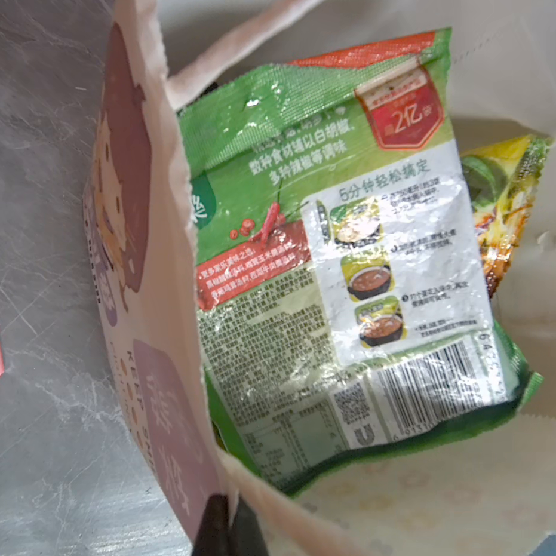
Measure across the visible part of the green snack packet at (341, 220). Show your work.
Real size ≈ 13.9 cm
Opposite edges: (312, 58), (385, 455)
Size in pixels = sqrt((385 - 312)^2 + (455 - 58)^2) = 404 px
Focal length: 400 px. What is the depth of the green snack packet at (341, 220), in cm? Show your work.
Depth = focal length * real size / size in pixels = 400 * 13.9 / 404 = 13.8 cm
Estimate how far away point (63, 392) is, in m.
0.319
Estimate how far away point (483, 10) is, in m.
0.140
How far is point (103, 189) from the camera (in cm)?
13.2
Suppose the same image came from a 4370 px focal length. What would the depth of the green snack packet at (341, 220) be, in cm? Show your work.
Depth = focal length * real size / size in pixels = 4370 * 13.9 / 404 = 150.4 cm
